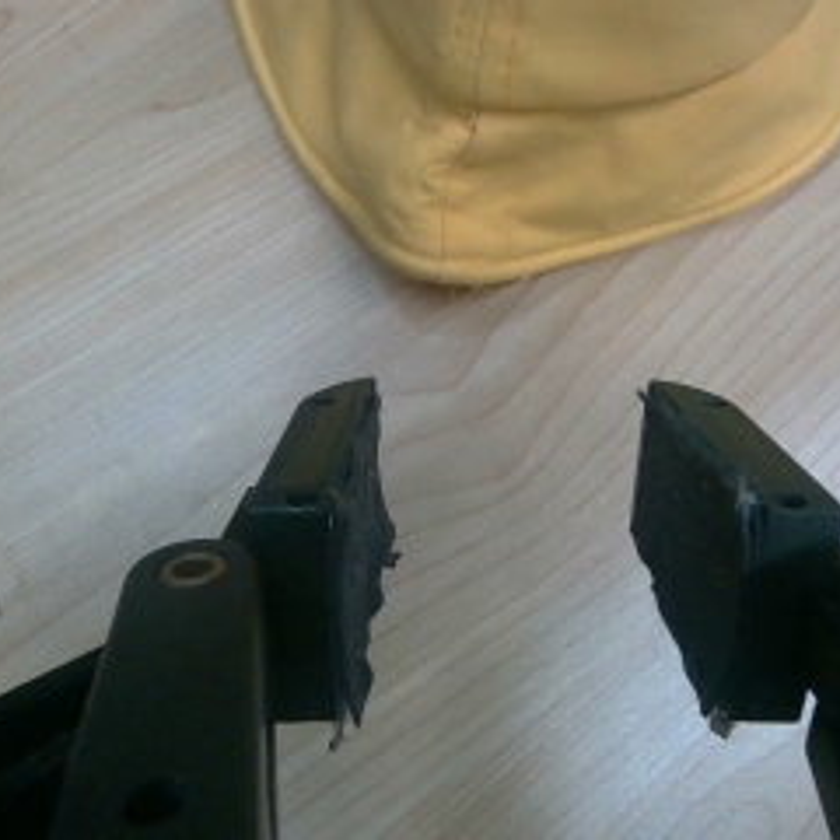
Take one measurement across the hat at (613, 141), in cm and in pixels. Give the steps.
Real span ≈ 13.9 cm
Edge pixels: (292, 141), (834, 141)
Apparent span = 834 - 292 = 542 px
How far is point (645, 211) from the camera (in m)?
0.18
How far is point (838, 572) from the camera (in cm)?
7.4
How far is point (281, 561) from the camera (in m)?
0.08
